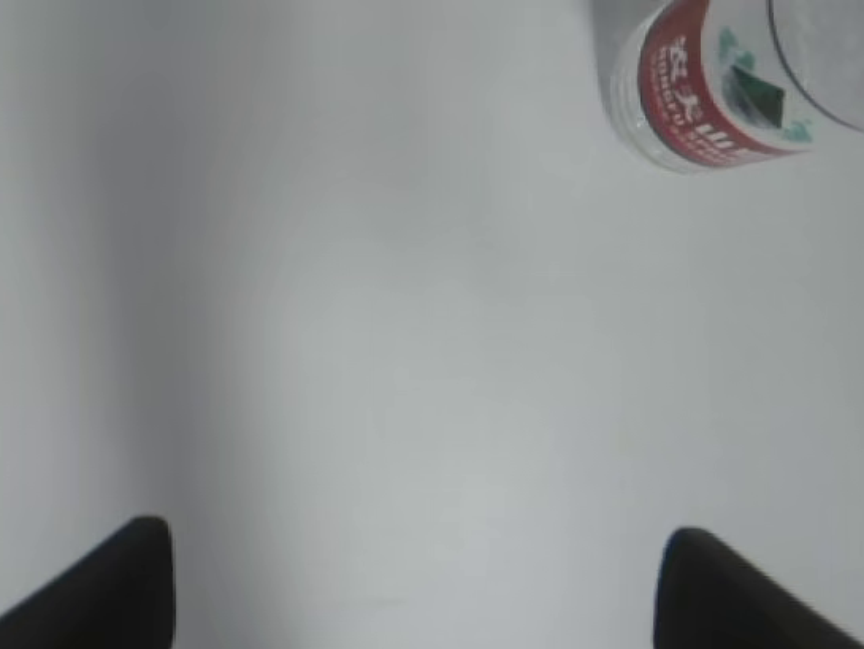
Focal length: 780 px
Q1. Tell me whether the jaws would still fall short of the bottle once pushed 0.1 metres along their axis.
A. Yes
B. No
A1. A

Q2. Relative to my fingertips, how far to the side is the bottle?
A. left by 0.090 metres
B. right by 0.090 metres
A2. B

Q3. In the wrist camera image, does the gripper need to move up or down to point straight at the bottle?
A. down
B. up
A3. B

